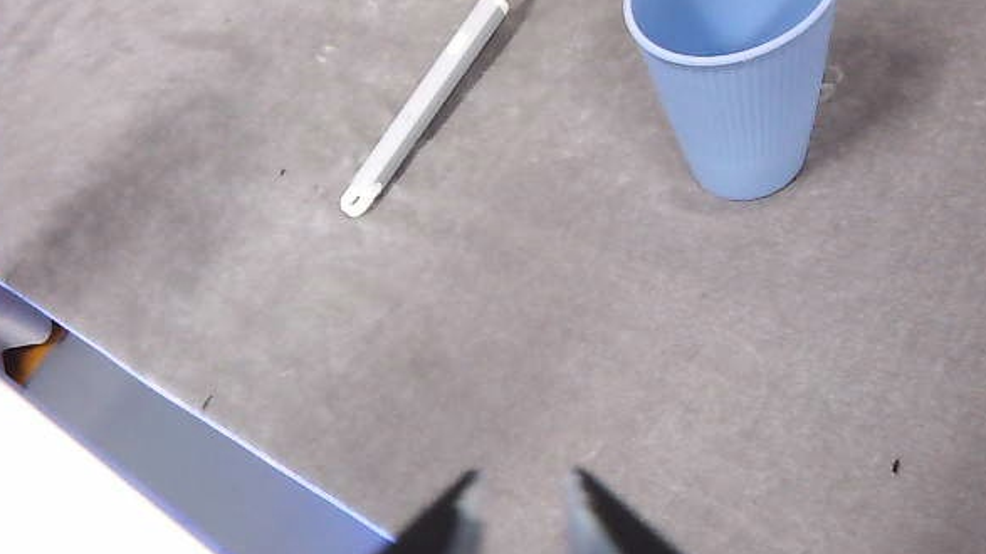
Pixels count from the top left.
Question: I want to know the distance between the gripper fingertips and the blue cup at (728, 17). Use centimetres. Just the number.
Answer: 29.0

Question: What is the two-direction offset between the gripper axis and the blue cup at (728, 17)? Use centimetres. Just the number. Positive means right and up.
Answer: (9.2, 8.5)

